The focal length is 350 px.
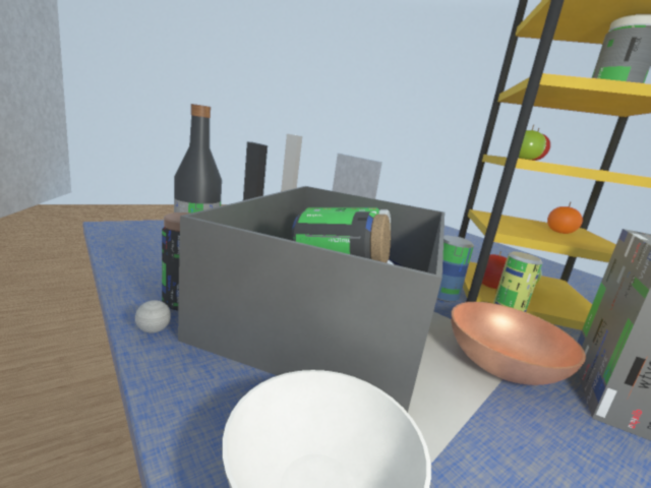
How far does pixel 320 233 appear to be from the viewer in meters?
0.43

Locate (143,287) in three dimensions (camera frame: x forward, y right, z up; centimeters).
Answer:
(59.5, -30.5, -7.3)

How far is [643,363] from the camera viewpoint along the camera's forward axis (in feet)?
1.31

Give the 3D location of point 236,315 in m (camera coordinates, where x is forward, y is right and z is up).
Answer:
(0.426, -0.107, -0.086)

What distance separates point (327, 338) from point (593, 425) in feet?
1.11

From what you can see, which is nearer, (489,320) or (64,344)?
(489,320)

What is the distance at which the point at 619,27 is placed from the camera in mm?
597

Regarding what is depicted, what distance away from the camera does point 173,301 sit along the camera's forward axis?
0.53m

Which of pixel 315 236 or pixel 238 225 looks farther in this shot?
pixel 238 225

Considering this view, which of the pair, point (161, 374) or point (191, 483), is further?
point (161, 374)

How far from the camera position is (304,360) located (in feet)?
1.35

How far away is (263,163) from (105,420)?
4.276 feet

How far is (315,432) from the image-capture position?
342 mm

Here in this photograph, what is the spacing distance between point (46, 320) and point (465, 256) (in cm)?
217.8

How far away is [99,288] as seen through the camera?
0.57 m

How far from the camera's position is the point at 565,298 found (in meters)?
0.77

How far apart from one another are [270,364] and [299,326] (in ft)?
0.23
